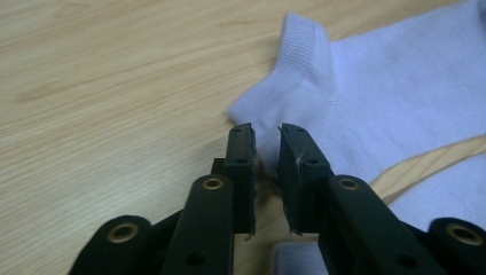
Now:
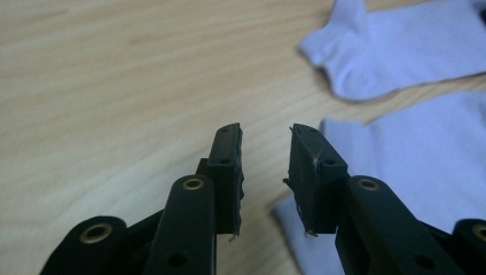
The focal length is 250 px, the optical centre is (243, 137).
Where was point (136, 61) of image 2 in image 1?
[24, 130]
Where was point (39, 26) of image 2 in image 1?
out of view
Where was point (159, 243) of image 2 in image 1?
on the gripper
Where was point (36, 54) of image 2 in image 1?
out of view
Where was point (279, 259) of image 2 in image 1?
out of view
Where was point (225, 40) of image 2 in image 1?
[155, 88]
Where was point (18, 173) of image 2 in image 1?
out of view
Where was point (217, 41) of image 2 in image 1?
[144, 90]
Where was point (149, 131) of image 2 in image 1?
[23, 255]
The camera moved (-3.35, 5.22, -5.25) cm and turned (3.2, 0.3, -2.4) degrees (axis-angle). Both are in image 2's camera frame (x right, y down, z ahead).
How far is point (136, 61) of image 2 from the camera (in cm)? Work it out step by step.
Match in image 1: (24, 130)
Lens distortion: small
With the camera's turn undone = (24, 130) rotated by (-3.2, -0.3, 2.4) degrees = (22, 135)
Disparity in x = 22 - 136 = -114 px
Pixels from centre = 22 - 243 = -221 px
Depth = (focal length * move right - pixels from centre * move ahead) / disparity = (250 * (-3.35) - (-221) * (-5.25)) / (-114) = (-837.5 - 1160.25) / (-114) = -1997.75 / (-114) = 17.5 cm
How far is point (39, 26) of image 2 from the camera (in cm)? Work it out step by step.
Match in image 1: out of view, so can't triangulate
Estimated depth ≈ 18.3 cm
